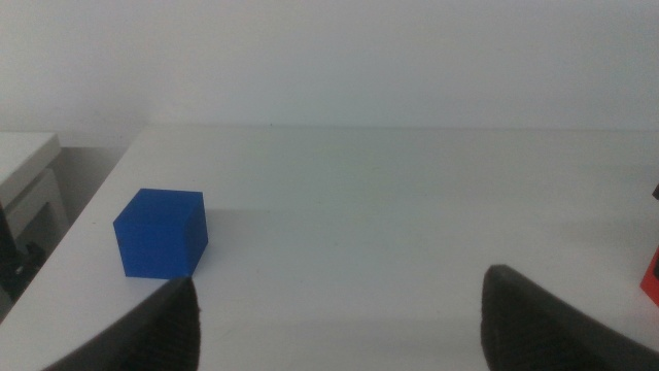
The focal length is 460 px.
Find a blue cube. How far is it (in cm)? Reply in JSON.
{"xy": [163, 234], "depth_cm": 34.3}
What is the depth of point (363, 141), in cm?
59.9
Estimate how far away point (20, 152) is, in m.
0.555
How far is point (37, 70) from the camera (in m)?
0.596
